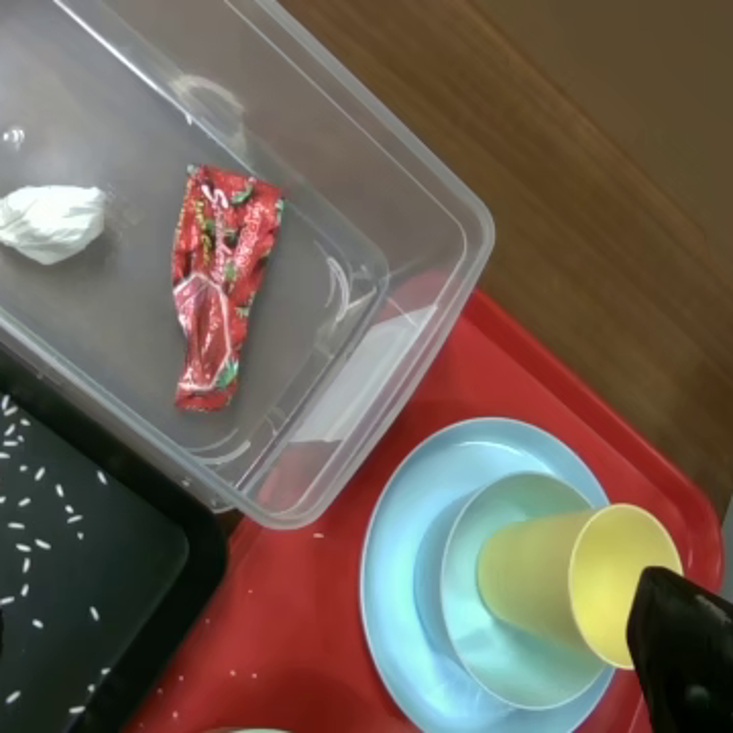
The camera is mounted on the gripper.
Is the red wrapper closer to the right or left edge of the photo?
left
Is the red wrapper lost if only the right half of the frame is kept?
yes
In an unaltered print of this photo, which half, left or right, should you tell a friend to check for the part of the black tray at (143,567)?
left
